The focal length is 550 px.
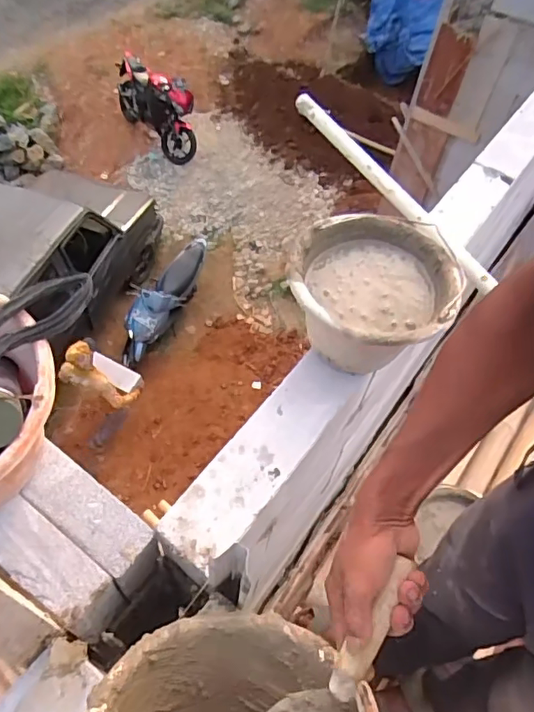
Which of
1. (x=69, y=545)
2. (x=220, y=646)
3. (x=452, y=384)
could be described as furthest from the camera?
(x=69, y=545)

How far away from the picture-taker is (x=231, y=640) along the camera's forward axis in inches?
22.98

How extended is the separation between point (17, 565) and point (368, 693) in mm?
456

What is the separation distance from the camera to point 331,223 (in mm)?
860

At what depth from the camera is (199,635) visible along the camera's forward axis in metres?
0.577

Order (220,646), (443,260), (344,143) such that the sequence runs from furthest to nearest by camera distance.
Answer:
(344,143) → (443,260) → (220,646)

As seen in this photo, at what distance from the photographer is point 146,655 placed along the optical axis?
545 mm

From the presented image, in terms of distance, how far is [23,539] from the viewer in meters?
0.710

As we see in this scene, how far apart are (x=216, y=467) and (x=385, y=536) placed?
37.3cm

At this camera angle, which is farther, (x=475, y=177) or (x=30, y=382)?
(x=475, y=177)

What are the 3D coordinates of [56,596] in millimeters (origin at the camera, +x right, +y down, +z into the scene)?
(-263, 300, 684)

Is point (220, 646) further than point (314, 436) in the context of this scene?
No

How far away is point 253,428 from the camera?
2.727 feet

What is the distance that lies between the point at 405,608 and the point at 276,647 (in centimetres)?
19.2

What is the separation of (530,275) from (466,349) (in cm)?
7.2

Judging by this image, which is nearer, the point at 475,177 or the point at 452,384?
the point at 452,384

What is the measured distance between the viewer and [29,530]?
2.344ft

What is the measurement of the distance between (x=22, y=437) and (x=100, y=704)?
26.4 cm

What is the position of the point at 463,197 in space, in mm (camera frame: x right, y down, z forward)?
(429, -347, 1195)

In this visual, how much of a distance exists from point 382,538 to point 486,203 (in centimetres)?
94.5

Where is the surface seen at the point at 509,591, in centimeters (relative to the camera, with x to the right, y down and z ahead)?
(26.4, 25.6, 59.5)

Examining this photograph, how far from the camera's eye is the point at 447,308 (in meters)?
0.781

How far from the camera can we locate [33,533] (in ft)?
2.339
